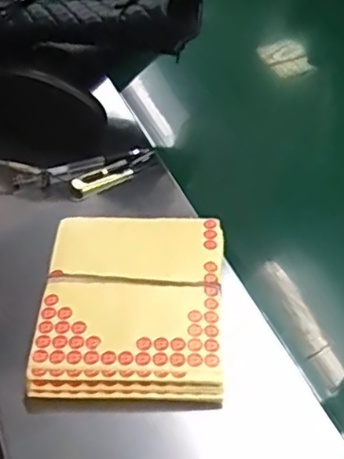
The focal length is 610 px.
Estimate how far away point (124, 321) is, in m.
0.533
